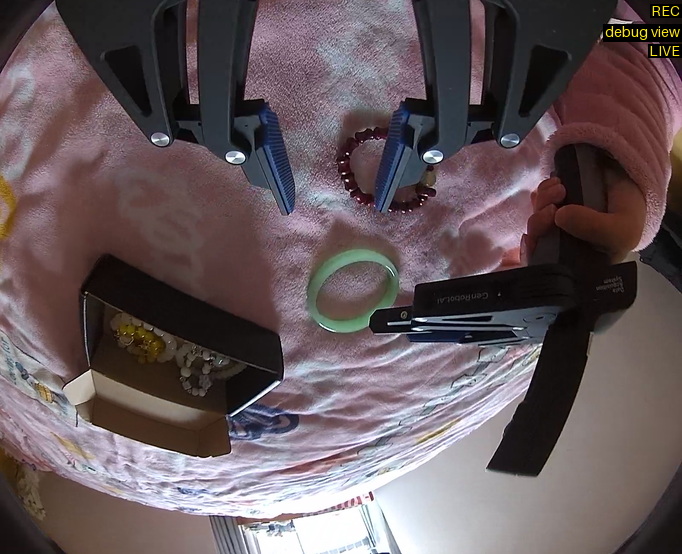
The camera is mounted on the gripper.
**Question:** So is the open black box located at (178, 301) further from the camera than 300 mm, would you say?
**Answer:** No

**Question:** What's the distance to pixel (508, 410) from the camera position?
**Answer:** ~1233 mm

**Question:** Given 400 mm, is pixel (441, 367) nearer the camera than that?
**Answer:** Yes

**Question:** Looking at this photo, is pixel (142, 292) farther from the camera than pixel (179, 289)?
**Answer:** No

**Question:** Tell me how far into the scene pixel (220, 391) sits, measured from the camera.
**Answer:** ~218 mm

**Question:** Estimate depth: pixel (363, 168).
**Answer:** ~148 mm

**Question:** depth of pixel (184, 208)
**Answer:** ~127 mm

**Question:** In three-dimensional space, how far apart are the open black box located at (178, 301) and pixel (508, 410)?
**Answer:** ~1814 mm

